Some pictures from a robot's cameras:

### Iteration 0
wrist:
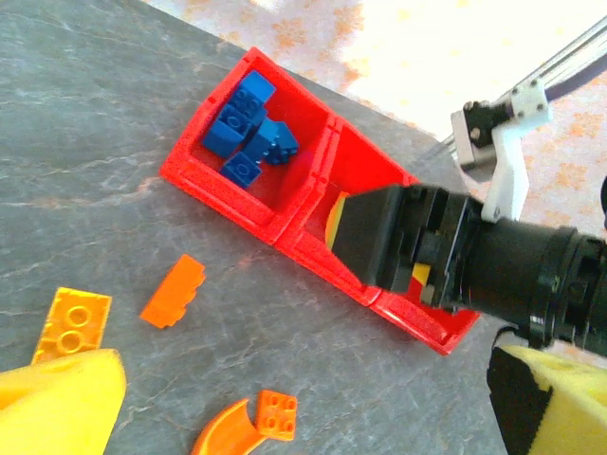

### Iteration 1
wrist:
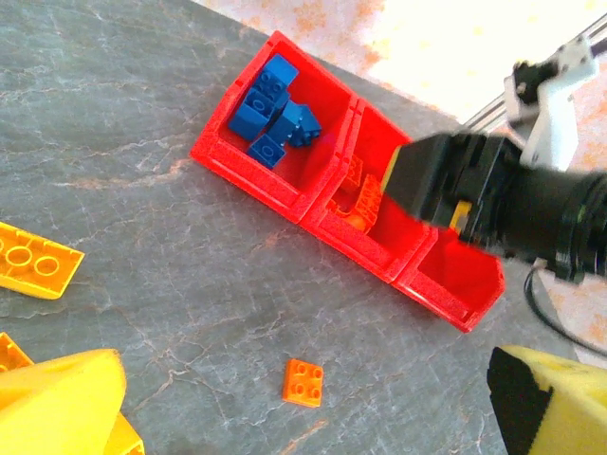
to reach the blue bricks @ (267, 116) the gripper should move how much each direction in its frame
Left by 3.9 centimetres, then up by 0.8 centimetres, then forward by 32.8 centimetres

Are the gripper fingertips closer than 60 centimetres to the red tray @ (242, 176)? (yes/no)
Yes


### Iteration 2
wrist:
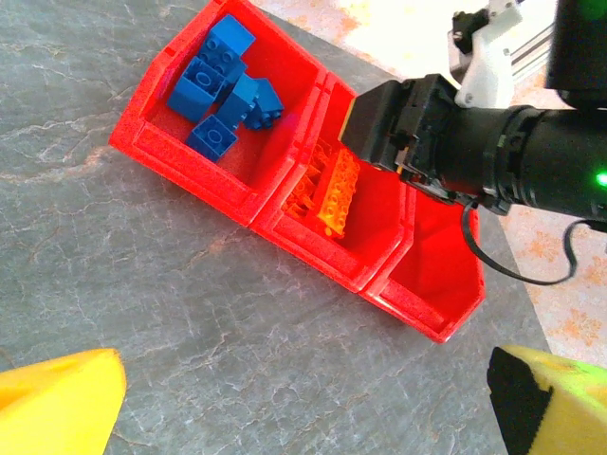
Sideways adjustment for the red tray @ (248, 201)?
Left by 4.3 centimetres


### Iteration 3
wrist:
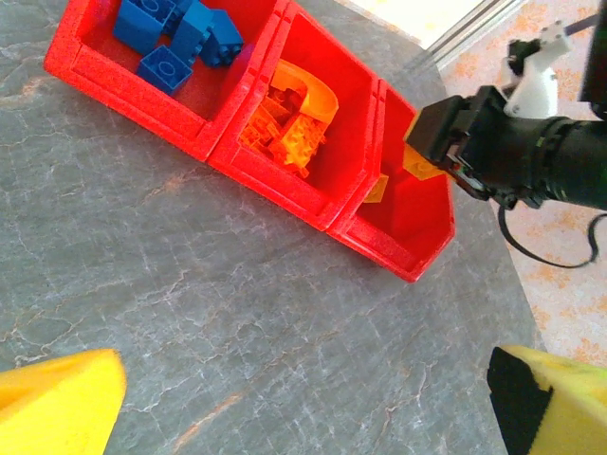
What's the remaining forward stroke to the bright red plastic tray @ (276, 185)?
22.4 centimetres

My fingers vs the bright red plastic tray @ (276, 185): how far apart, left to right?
Left by 2.3 centimetres


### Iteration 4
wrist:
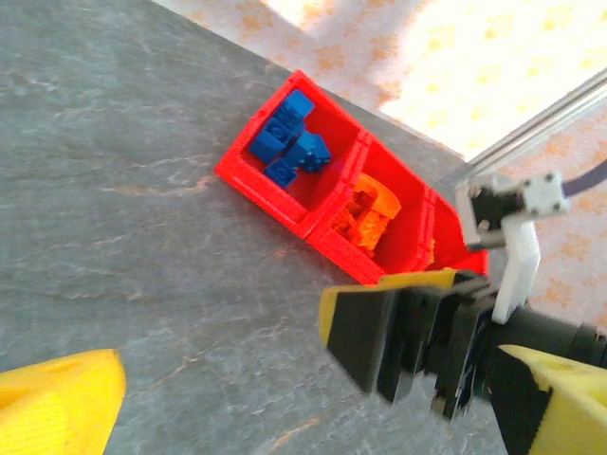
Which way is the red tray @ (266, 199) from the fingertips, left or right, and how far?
Left by 4.0 centimetres

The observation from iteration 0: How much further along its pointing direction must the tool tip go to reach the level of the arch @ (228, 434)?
10.1 centimetres

